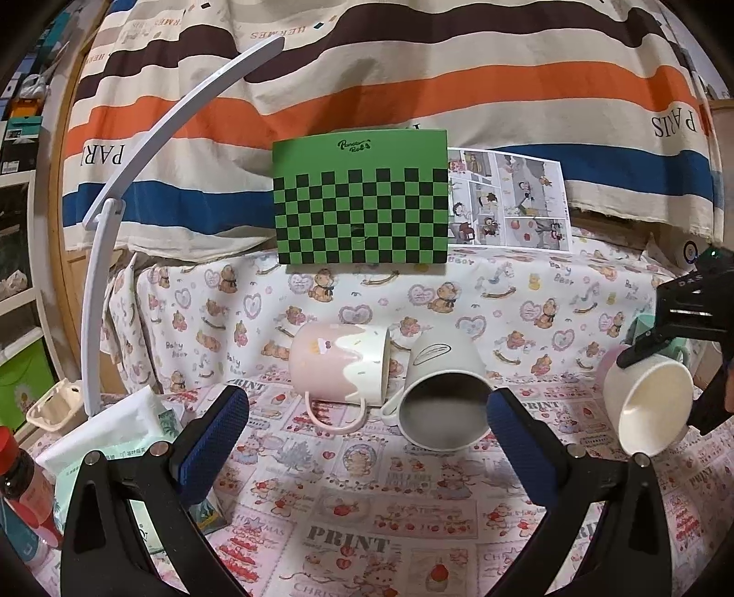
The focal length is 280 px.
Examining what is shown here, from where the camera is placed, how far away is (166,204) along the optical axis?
30.0cm

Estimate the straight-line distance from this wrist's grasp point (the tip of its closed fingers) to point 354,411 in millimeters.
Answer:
158

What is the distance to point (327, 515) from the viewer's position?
0.513ft

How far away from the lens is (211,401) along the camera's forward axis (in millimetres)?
290

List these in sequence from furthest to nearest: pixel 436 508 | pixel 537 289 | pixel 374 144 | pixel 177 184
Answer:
1. pixel 177 184
2. pixel 537 289
3. pixel 374 144
4. pixel 436 508

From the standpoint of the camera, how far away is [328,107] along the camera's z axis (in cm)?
28.7

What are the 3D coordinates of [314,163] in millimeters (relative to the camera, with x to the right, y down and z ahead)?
(-49, -137, 244)

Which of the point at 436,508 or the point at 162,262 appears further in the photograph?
the point at 162,262

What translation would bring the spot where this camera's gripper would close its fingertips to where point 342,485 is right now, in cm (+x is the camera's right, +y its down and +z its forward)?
(-1.7, 10.1, 5.4)

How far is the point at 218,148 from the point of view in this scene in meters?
0.287

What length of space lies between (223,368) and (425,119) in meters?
0.476

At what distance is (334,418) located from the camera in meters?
0.265

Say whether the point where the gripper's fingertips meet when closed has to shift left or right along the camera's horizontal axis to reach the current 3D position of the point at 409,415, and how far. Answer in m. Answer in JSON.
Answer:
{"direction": "right", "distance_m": 0.040}

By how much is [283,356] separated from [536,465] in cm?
30.9

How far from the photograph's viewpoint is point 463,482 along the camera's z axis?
0.179m

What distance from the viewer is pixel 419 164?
0.233 meters

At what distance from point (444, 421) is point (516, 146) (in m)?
0.411

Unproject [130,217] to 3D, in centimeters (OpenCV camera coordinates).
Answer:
(-35.8, -13.7, 30.4)

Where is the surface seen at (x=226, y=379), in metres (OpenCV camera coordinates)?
(-0.197, 0.103, 0.359)

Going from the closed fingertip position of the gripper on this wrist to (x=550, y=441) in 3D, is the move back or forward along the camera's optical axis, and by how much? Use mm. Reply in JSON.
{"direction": "back", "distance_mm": 65}

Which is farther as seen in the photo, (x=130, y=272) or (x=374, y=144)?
(x=130, y=272)

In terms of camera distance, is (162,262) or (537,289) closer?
(537,289)

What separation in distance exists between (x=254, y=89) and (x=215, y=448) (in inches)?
16.41

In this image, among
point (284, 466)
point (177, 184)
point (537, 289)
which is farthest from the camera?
point (177, 184)

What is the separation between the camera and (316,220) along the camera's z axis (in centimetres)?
26.5

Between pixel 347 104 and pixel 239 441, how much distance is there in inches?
15.89

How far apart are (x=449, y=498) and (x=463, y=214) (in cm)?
33.7
